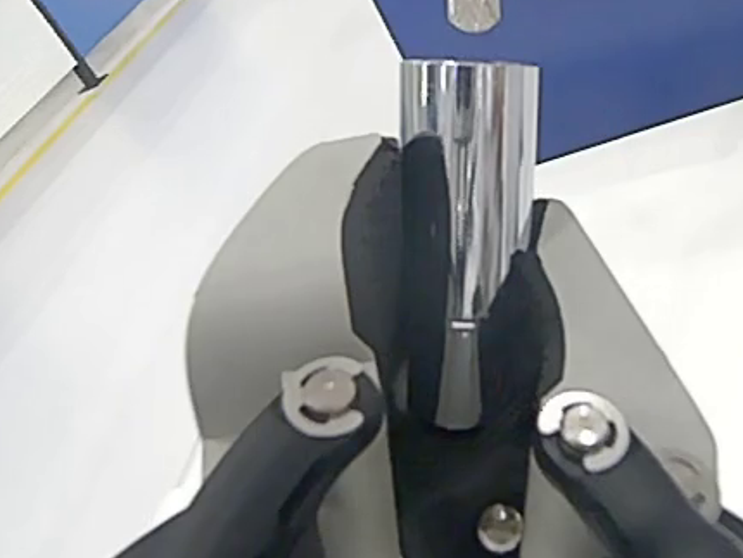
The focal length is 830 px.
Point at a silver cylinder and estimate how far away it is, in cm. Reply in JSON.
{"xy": [467, 113], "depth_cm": 11.7}
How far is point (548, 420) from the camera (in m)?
0.09
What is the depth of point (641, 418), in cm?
9.2
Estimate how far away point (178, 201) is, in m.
2.63
